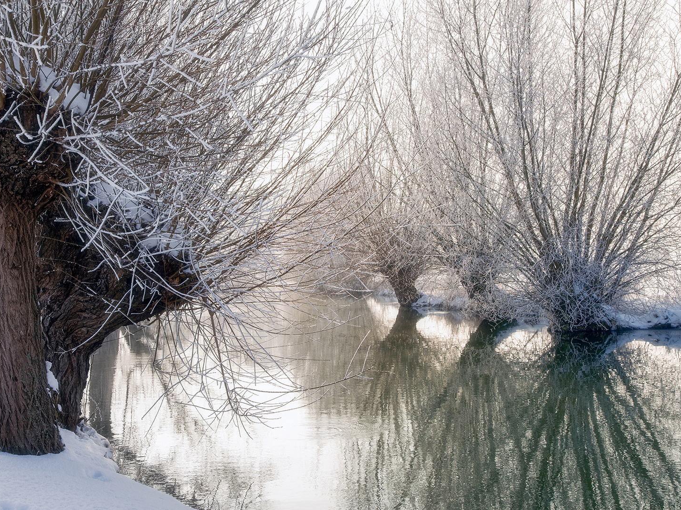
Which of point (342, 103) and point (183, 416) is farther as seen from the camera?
point (183, 416)

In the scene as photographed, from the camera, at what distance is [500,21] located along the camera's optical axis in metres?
12.0

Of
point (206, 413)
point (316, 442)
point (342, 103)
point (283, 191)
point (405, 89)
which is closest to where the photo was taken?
point (283, 191)

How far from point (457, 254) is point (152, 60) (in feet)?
37.9

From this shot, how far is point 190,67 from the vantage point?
4.24 metres

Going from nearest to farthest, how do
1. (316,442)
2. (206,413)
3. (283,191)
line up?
1. (283,191)
2. (316,442)
3. (206,413)

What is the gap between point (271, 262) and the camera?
476 centimetres

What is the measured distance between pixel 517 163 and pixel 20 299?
34.9 ft

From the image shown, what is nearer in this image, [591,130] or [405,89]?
[591,130]

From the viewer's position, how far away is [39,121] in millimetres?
3088

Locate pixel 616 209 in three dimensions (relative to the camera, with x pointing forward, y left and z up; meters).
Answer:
(12.15, -5.90, 0.97)

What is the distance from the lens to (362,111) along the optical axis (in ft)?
17.5

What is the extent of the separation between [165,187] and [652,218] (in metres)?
11.4

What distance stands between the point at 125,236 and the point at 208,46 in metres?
1.51

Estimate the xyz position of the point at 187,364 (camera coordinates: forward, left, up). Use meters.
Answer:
(4.16, 1.12, -0.80)

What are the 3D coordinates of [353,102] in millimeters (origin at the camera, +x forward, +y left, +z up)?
(4586, -104, 1229)

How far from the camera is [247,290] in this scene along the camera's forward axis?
467 centimetres

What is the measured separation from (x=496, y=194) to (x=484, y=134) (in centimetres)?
138

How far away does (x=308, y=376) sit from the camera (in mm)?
8453

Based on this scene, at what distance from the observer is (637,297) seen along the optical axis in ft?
42.7

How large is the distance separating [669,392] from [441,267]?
8289 mm

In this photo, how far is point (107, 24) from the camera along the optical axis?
363cm

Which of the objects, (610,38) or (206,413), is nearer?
(206,413)
